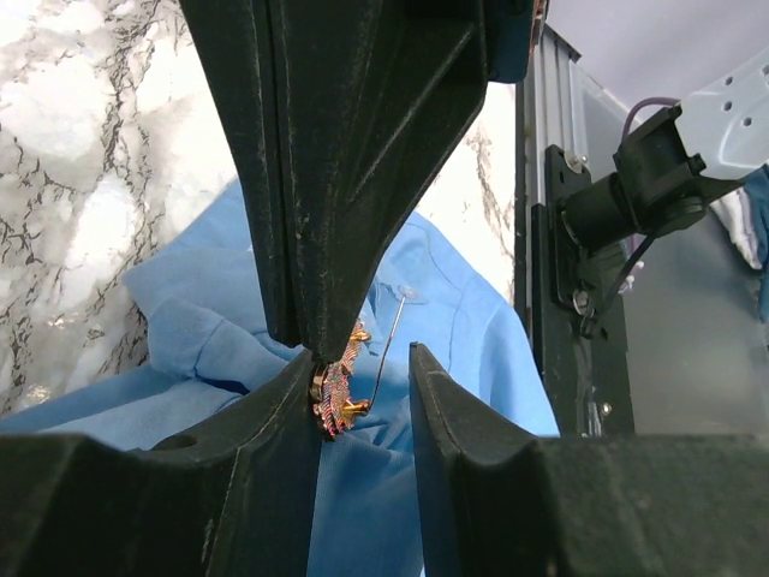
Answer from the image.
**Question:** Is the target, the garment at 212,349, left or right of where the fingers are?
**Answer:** That's left.

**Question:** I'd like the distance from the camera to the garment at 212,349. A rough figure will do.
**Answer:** That's 15 cm.

